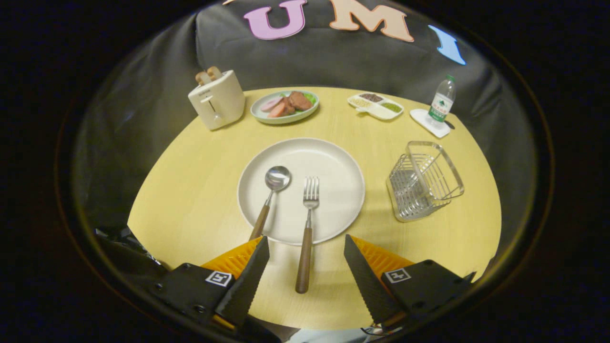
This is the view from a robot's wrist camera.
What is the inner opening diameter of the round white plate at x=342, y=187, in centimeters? Approx. 19.9 cm.
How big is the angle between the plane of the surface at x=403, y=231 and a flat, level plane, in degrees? Approx. 0°.
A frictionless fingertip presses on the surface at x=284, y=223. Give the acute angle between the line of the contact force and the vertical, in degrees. Approx. 3°.
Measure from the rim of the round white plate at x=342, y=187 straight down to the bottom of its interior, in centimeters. Approx. 2.4 cm.
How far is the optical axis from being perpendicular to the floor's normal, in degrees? Approx. 55°.
